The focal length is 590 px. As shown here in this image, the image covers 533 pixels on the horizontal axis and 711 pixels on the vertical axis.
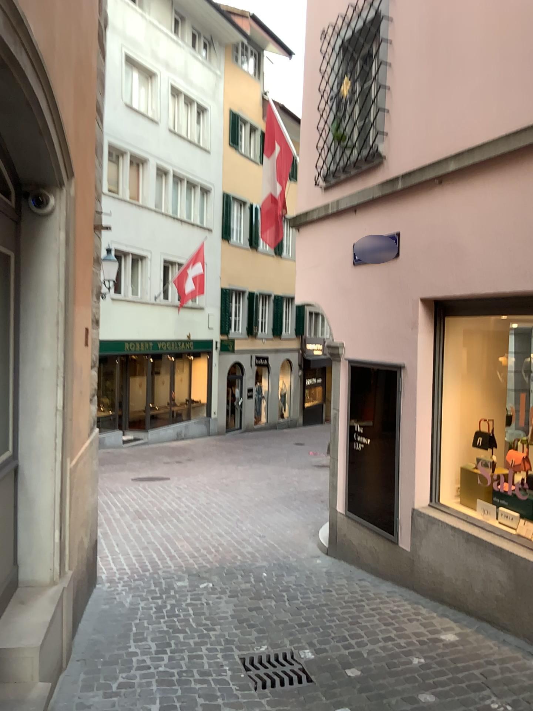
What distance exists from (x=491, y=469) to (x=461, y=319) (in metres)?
1.17

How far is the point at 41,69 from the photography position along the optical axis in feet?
8.96

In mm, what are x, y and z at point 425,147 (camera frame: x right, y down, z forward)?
(1274, -1672, 4812)

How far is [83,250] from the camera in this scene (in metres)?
3.62

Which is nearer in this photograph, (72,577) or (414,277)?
(72,577)

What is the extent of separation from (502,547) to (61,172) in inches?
146

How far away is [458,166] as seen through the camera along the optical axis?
4387 millimetres

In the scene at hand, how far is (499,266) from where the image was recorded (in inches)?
162

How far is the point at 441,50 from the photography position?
4641 millimetres

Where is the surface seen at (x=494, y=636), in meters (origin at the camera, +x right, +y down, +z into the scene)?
(1.51, 1.88, 3.96)

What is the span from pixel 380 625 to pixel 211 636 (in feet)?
3.91

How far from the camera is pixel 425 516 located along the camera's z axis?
4.79 meters

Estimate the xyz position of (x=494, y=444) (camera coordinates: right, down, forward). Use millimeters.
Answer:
(1724, 692, 4516)

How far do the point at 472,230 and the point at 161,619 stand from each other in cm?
363

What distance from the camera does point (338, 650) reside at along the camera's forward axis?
3.86 meters

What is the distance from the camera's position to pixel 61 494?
3518 mm

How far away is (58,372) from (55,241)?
76 centimetres

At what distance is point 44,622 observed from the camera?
3023 mm

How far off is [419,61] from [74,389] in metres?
3.82
